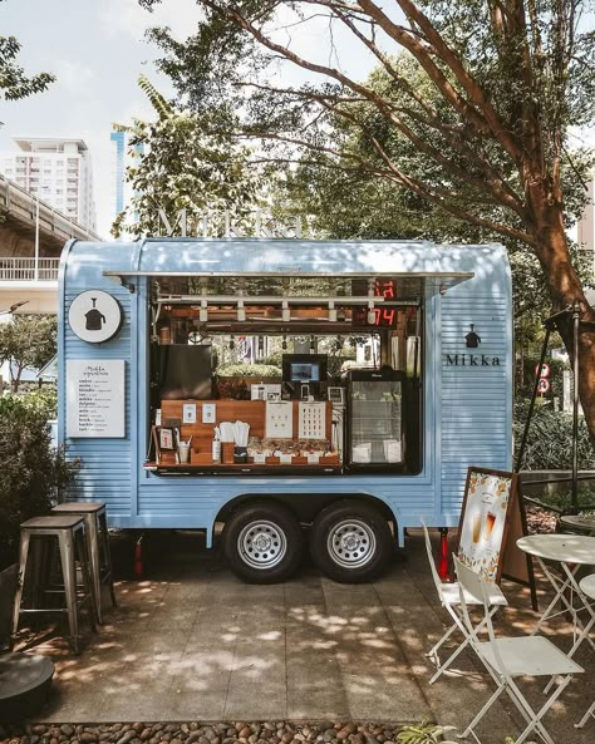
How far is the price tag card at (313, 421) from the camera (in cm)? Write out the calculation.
Endpoints: (312, 401), (312, 440)
Actual size ~ 35.9 cm
Size in pixels = 440 - 401 = 39 px
Focal length ~ 650 px
Distance from the camera = focal length * actual size / size in pixels = 650 * 35.9 / 39 = 598.3 cm
